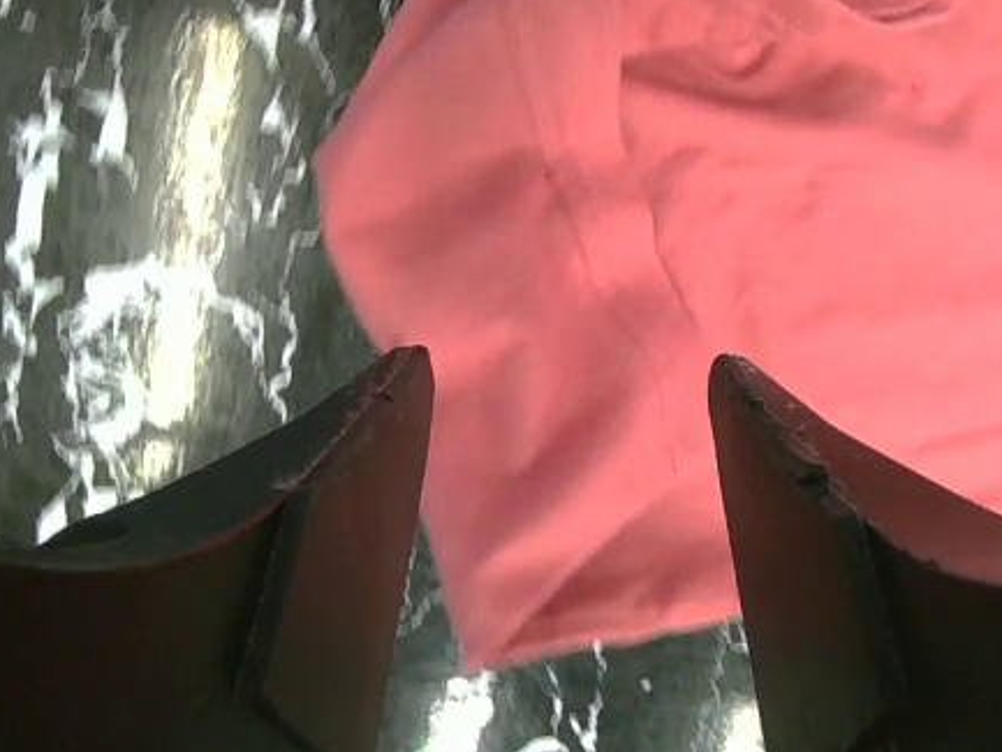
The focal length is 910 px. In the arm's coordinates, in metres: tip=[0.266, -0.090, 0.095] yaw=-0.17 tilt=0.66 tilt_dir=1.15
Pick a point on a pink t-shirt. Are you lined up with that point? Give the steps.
Pink t-shirt: at (852, 45)
Where the gripper would land, going straight down: (522, 285)
Error right in the image ≈ 0.085 m
Error up in the image ≈ 0.055 m
Image right, in the arm's axes = (cos(yaw), sin(yaw)) = (cos(-0.17), sin(-0.17)) = (0.986, -0.169)
Image up, in the arm's axes = (-sin(yaw), cos(yaw)) = (0.169, 0.986)
Move = error right × image right + error up × image up = 0.085 × (0.986, -0.169) + 0.055 × (0.169, 0.986) = (0.093, 0.040) m
New position = tip + move = (0.266, -0.090) + (0.093, 0.040) = (0.359, -0.050) m
Length of the move = √(0.093² + 0.040²) = 0.101 m
Lined up (within 0.02 m)? 0.101 ≥ 0.02, so no
